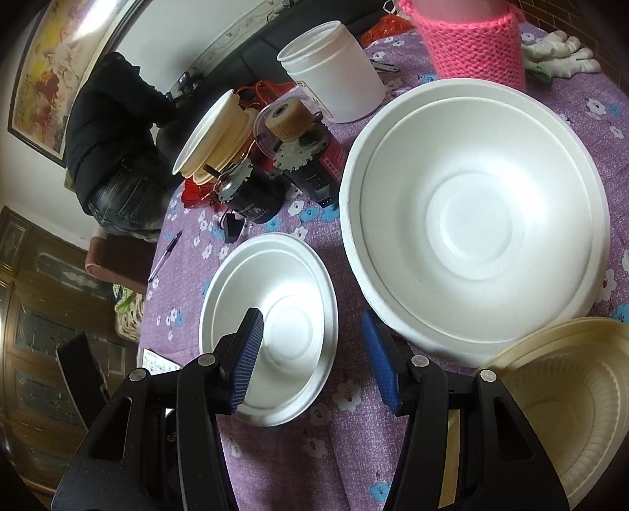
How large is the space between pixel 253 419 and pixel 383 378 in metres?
0.097

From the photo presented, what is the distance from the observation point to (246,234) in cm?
27.6

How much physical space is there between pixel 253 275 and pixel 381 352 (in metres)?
0.125

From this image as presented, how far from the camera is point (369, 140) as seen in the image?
0.398 feet

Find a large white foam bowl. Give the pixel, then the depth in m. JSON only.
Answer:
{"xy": [471, 220], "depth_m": 0.127}

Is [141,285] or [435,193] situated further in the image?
[141,285]

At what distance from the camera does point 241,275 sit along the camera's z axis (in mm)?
186

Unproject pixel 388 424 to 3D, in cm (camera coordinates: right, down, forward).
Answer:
(4.8, 10.4, 11.9)

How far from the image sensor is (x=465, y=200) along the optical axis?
13.1cm

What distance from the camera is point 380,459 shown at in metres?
0.110

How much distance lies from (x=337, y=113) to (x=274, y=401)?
0.275 metres

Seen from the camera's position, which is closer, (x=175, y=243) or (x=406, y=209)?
(x=406, y=209)

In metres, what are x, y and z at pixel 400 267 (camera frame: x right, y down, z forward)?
(0.048, 0.005, 0.125)

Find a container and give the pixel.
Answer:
(475,43)

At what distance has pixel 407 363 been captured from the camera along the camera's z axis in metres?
0.076

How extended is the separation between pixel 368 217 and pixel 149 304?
18.26 inches

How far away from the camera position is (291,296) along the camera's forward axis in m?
0.188

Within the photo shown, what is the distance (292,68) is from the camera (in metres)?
0.187

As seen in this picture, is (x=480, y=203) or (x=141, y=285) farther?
(x=141, y=285)
